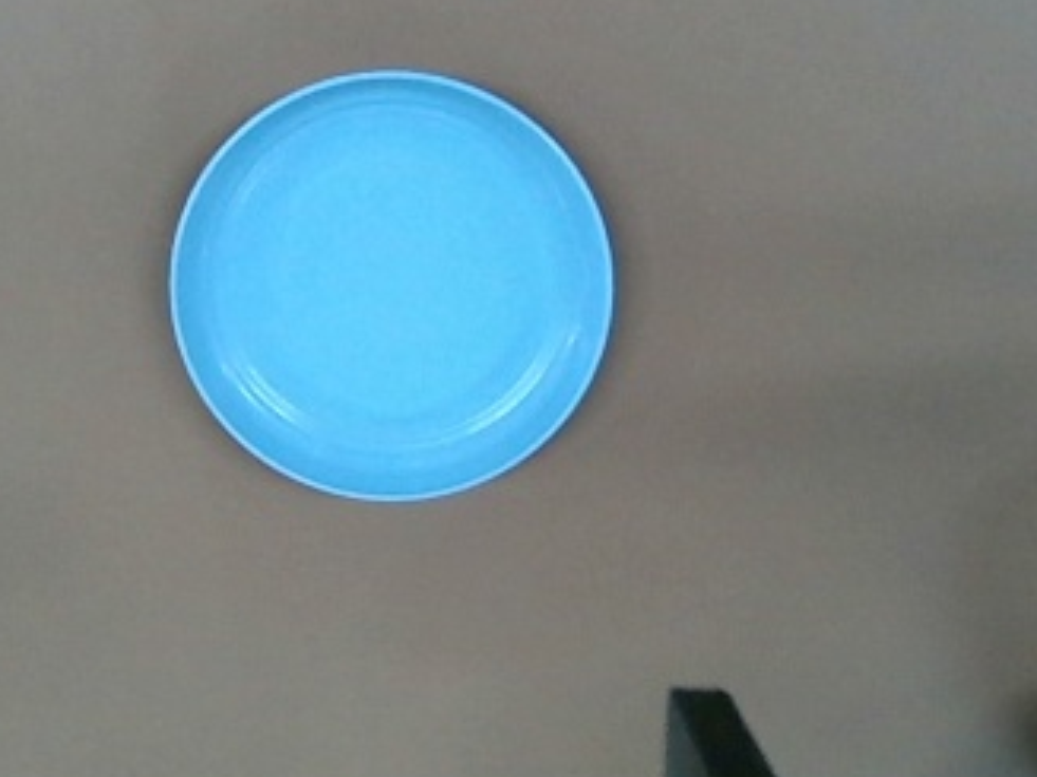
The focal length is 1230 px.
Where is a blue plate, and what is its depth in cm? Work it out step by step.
Pixel: (394, 274)
Opposite edges: (172, 285), (610, 285)
Size in pixels = 610 - 172 = 438 px
True size ≈ 19.9 cm
Depth = focal length * true size / size in pixels = 1230 * 19.9 / 438 = 55.9 cm
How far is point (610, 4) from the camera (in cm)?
54.7
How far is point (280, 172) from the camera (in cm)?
55.7
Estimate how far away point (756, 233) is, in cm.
56.8
